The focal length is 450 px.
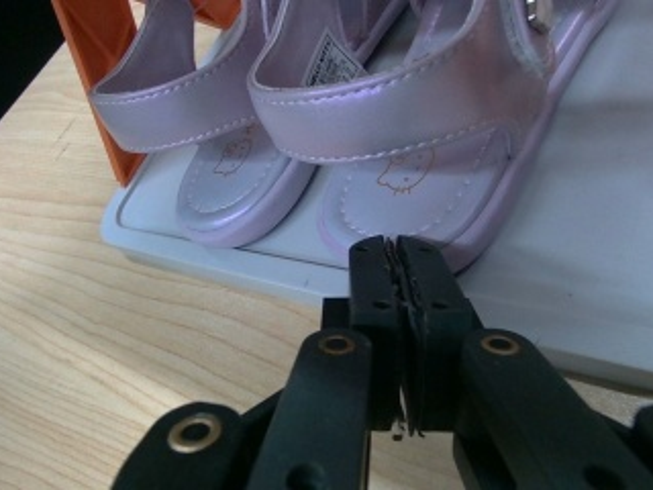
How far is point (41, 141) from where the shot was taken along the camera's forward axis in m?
0.342

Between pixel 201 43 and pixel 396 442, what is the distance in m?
0.274

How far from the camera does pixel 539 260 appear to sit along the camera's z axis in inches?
4.12

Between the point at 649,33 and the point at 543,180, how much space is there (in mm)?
56

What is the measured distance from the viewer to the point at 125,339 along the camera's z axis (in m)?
0.180

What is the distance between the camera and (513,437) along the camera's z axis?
0.167 feet

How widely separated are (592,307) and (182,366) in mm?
129

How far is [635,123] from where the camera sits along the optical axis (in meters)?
0.110

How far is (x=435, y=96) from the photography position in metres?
0.086

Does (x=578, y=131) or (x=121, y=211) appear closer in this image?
(x=578, y=131)

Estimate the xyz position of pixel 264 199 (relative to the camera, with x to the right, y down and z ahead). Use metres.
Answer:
(-0.020, -0.015, 0.146)

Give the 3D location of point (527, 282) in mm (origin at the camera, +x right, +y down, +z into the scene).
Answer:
(48, 9, 104)

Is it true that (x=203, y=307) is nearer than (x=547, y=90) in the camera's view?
No

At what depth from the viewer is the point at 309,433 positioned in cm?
5.2

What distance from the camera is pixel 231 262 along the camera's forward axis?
0.156 m

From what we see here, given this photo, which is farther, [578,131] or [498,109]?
[578,131]

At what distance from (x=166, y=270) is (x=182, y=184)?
4.0 cm
